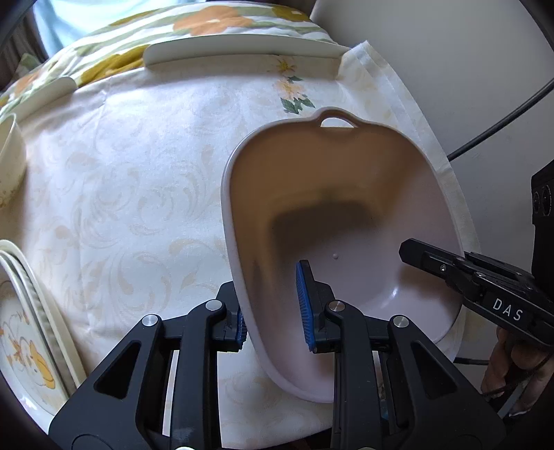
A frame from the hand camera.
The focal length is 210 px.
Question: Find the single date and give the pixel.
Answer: Can't see any single date

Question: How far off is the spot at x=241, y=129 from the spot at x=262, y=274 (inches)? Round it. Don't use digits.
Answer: Five inches

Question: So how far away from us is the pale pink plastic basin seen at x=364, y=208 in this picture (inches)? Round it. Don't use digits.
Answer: Seven inches

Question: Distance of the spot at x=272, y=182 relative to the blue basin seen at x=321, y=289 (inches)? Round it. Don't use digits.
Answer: Not in view

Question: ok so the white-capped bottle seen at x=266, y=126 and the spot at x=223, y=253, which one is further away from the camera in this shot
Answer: Not visible

